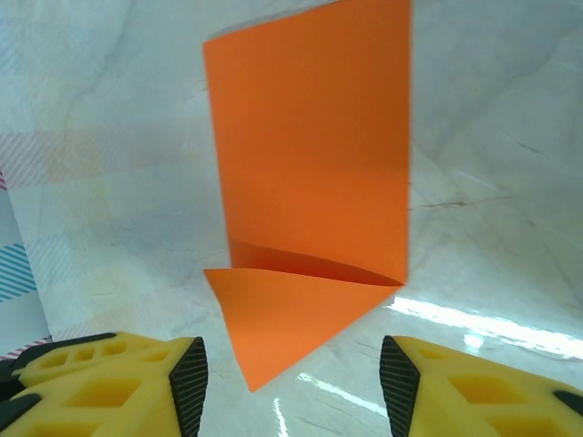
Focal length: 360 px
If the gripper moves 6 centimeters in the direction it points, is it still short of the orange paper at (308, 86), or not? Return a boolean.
True
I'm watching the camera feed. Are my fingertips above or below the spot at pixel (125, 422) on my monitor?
Above
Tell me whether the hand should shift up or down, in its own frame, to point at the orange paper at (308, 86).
Up
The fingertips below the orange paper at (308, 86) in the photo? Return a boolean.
True
